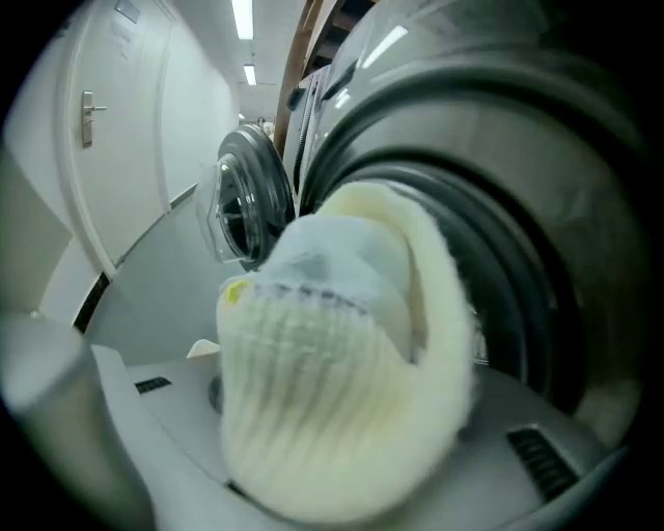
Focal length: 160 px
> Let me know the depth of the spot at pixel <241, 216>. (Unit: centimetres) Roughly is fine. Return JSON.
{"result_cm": 30}
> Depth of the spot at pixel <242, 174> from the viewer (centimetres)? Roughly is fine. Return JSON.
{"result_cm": 28}
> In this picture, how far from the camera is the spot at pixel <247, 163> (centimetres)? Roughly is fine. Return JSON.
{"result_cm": 27}
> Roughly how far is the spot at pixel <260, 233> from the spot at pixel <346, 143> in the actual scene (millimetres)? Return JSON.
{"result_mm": 268}
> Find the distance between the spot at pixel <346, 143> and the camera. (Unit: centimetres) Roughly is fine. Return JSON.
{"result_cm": 12}
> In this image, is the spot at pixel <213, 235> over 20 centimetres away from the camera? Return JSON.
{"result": true}
